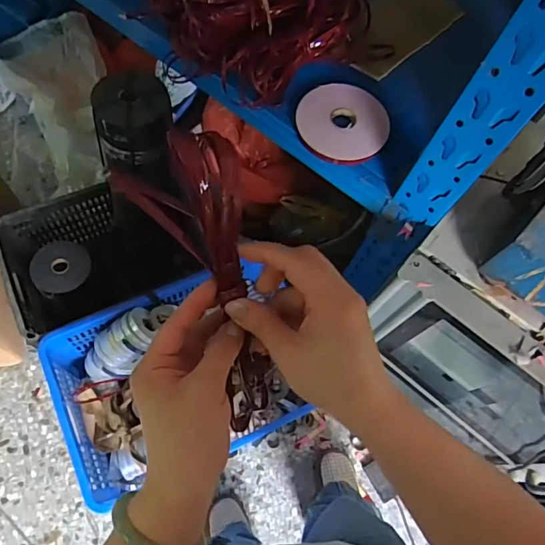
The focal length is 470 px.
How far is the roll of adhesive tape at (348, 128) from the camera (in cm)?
73.3
